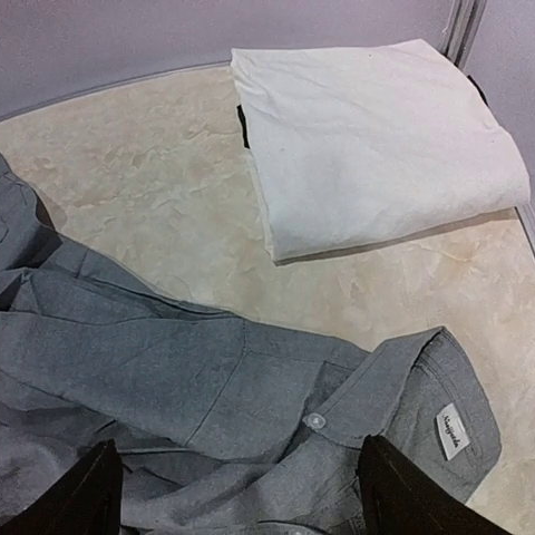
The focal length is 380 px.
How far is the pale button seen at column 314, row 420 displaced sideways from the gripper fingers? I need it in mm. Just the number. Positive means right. 49
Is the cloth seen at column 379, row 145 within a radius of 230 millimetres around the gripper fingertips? no
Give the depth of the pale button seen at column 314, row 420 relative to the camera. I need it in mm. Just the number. 224
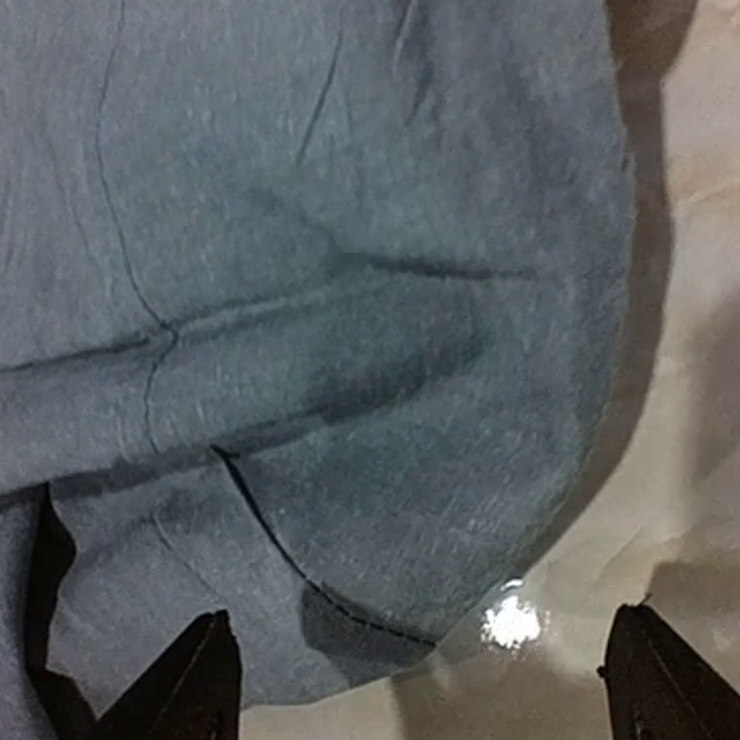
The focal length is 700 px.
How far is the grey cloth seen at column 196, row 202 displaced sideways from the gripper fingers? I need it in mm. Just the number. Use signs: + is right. -47
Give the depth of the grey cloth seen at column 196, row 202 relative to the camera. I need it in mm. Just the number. 141
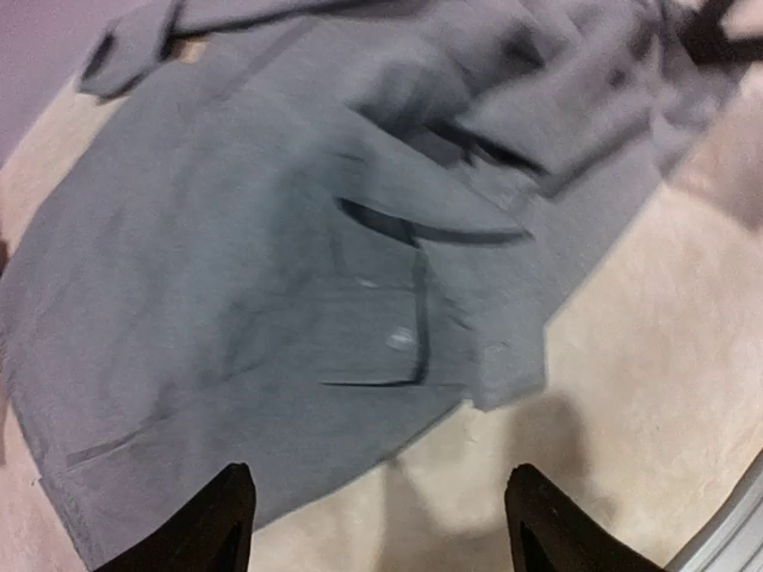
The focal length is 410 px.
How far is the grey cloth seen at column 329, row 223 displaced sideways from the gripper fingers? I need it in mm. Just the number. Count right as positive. -28
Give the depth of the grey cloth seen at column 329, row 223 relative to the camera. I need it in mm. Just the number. 226
